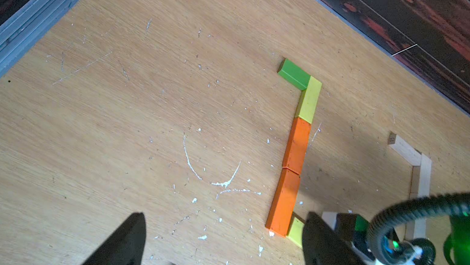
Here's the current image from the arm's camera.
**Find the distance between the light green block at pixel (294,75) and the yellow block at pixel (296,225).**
Roughly 0.241 m in a straight line.

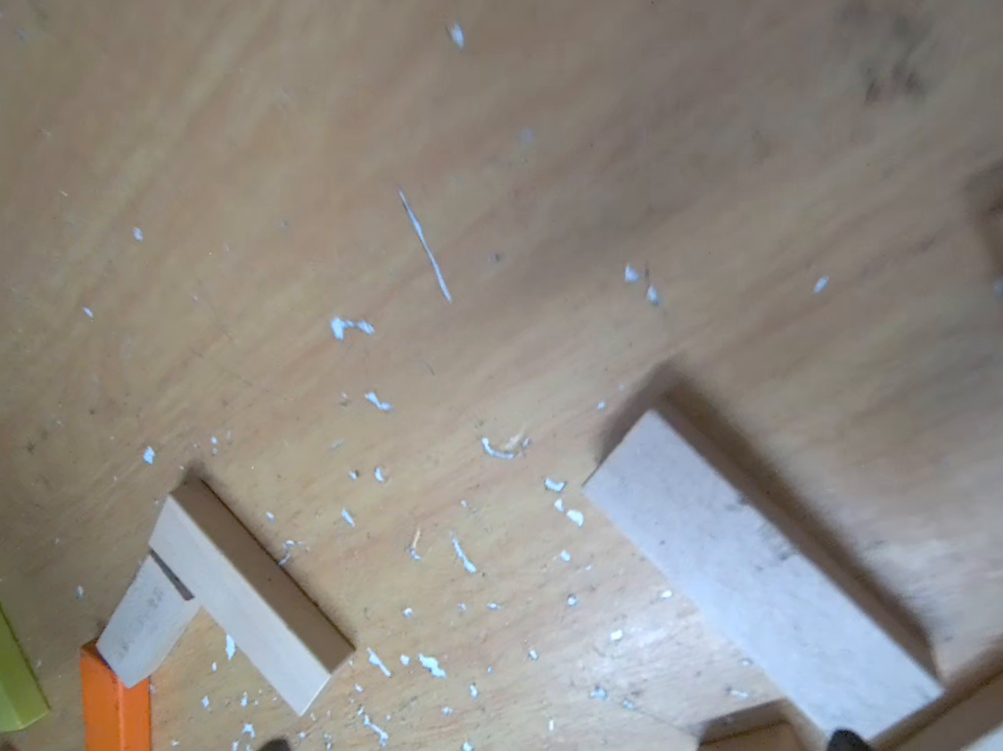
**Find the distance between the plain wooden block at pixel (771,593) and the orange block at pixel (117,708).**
Roughly 0.298 m in a straight line.

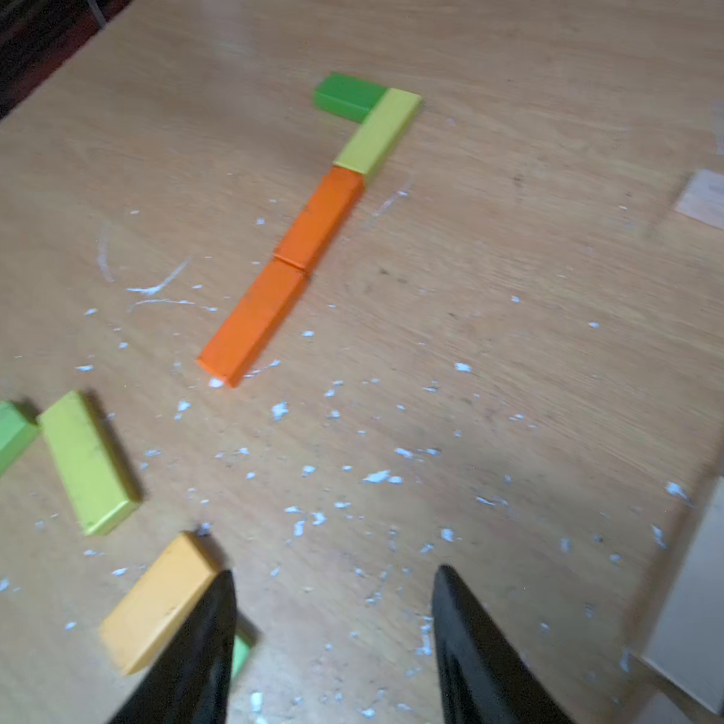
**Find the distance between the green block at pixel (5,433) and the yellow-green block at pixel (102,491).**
Roughly 0.088 m in a straight line.

